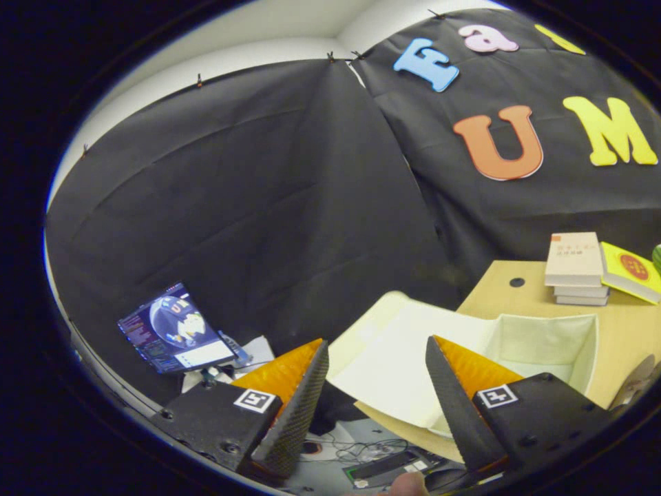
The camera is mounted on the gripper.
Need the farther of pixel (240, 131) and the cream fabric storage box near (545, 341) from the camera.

pixel (240, 131)

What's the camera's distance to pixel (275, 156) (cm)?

84.4

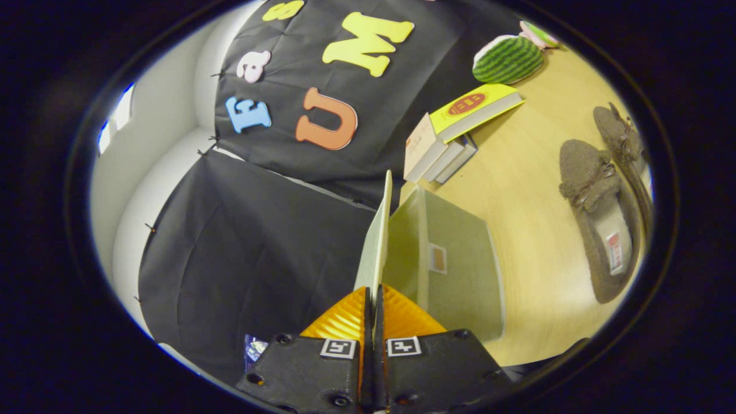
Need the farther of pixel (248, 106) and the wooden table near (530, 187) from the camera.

pixel (248, 106)

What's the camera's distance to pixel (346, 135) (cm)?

87.3

